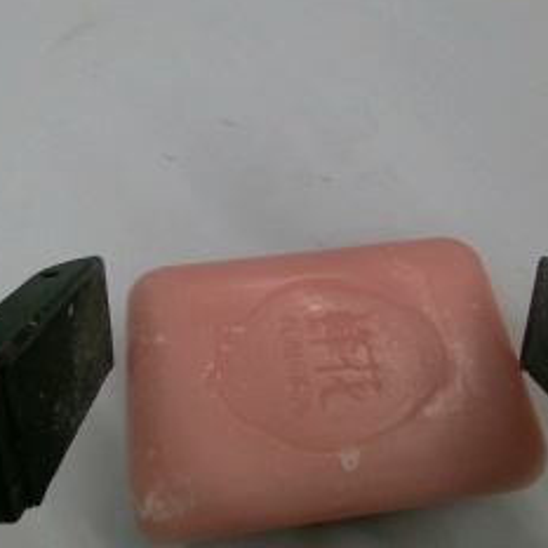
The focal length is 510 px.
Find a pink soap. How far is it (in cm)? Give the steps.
Location: (328, 393)
Opposite edges: (314, 253), (342, 515)
Span in pixels = √((342 − 314)² + (515 − 253)²) = 263 px
Physical span ≈ 5.1 cm
Depth = focal length × physical span ÷ span in pixels = 510 × 5.1 ÷ 263 = 9.9 cm
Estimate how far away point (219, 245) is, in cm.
14.5
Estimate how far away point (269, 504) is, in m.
0.09
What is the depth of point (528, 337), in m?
0.10
